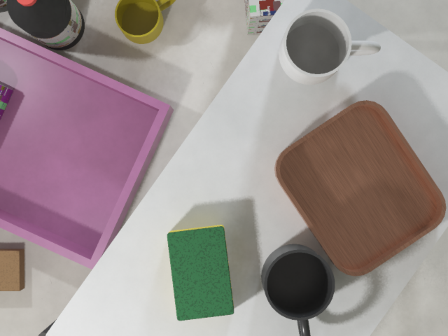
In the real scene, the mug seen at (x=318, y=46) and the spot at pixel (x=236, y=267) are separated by 0.3 m, point to point.
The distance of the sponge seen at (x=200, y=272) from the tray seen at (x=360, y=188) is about 0.2 m.
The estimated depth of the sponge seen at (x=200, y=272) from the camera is 1.1 m.
